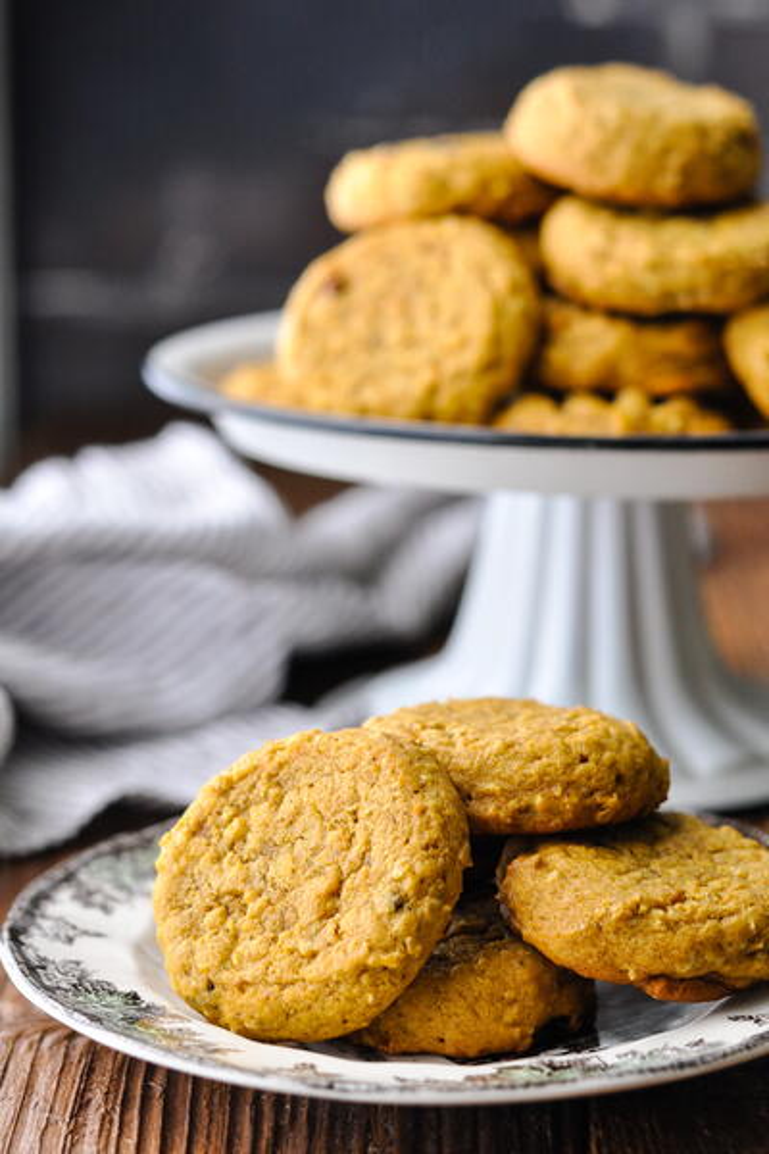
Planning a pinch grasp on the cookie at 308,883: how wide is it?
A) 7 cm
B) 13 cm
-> A)
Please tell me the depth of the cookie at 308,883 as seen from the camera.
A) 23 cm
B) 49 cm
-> B)
